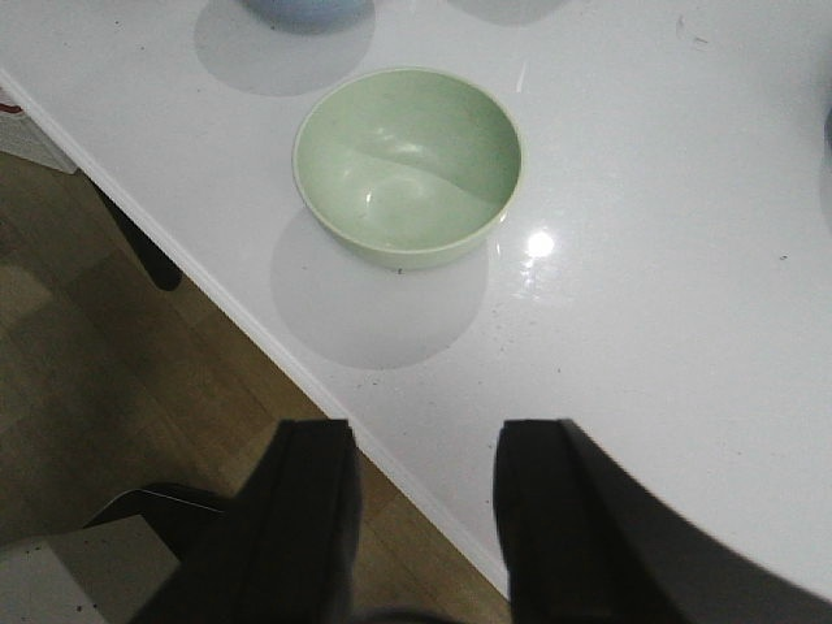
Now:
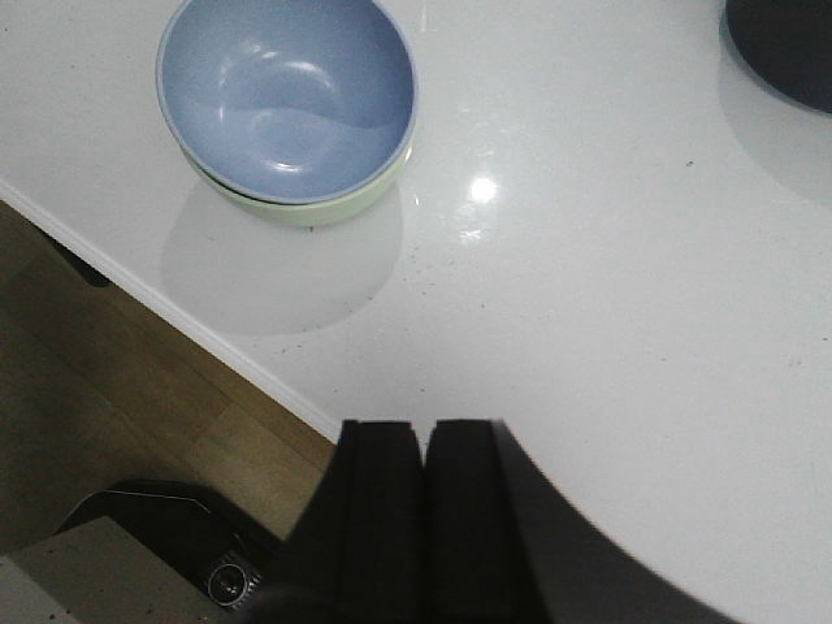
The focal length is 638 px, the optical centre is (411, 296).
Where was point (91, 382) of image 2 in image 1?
[143, 381]
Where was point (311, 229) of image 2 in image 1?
[399, 271]
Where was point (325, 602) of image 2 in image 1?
on the gripper
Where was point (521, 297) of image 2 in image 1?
[598, 367]
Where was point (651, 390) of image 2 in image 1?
[723, 483]
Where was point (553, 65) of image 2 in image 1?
[653, 144]
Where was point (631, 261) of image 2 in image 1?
[713, 348]
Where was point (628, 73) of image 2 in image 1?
[728, 161]
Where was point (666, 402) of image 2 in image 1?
[736, 497]
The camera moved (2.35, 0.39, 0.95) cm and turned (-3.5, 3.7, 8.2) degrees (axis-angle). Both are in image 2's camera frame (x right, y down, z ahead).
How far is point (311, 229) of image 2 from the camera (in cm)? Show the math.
Same point in image 1: (399, 271)
Lens distortion: small
Corrected for the turn = (399, 271) rotated by (3.5, -3.7, -8.2) degrees = (351, 237)
Disparity in x = 351 − 311 = 40 px
Pixels from centre = 351 − 411 = -60 px
Depth = (focal length × move right − pixels from centre × move ahead) / disparity = (638 × 2.35 − (-60) × 0.95) / 40 = (1499.3 − (-57)) / 40 = 1556.3 / 40 = 38.9 cm
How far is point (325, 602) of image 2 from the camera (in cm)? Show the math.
Same point in image 1: it moves with the camera, so can't triangulate
Depth by eye ≈ 6.9 cm
